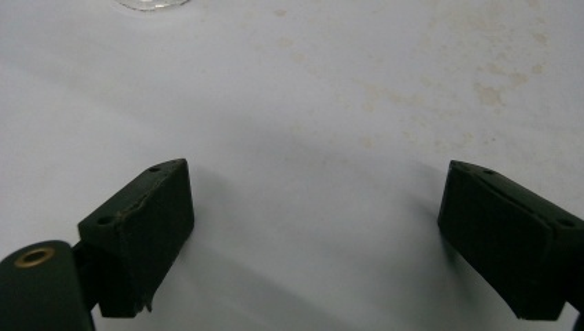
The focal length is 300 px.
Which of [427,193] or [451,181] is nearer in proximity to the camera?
[451,181]

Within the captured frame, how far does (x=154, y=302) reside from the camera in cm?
8.9

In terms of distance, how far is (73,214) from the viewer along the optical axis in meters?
0.101

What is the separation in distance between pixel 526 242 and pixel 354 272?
47 millimetres

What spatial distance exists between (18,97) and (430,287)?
0.172 meters

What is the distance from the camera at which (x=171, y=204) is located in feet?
0.251

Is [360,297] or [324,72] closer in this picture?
[360,297]

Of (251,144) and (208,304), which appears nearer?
(208,304)

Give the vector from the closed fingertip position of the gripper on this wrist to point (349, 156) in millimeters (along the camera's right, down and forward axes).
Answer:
(13, -10, 0)

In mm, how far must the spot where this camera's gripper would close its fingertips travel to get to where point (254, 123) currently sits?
34

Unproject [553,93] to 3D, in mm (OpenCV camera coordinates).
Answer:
(113, -31, 129)

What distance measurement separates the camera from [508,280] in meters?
0.066

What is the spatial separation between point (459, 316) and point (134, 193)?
9.7 cm

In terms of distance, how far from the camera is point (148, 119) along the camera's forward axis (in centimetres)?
11.9

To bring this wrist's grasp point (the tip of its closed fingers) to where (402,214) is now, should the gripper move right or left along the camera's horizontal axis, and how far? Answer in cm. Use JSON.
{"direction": "right", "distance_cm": 2.9}

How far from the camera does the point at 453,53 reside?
13.8cm

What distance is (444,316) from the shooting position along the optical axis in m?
0.089

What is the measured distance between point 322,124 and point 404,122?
0.033 m

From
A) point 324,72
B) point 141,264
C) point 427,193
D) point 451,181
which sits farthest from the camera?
point 324,72

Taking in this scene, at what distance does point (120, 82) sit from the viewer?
127 mm

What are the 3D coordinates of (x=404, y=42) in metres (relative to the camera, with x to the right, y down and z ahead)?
(0.053, -0.058, 0.141)

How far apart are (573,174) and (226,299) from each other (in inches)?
5.19

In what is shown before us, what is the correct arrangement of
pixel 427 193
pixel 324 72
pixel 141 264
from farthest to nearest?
1. pixel 324 72
2. pixel 427 193
3. pixel 141 264

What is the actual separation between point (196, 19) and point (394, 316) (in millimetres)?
150

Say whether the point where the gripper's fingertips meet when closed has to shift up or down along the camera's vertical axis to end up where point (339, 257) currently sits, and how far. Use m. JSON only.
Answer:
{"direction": "down", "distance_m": 0.023}

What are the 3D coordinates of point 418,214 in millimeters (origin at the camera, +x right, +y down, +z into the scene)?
(44, 17, 103)

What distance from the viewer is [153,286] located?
0.068 metres
